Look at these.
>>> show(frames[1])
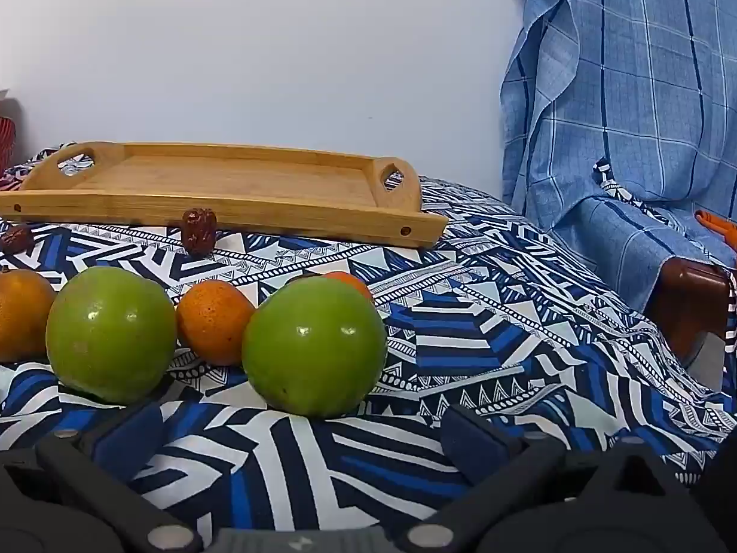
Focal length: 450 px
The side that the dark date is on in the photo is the left.
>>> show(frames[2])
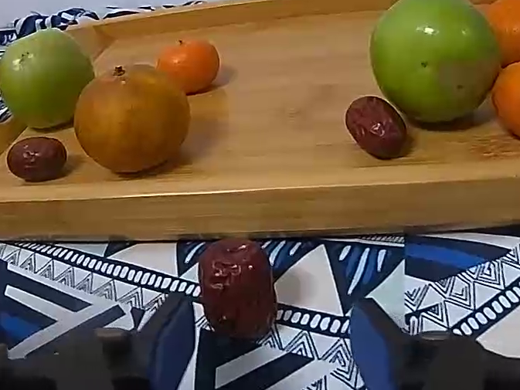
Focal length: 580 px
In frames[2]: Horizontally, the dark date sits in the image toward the right.
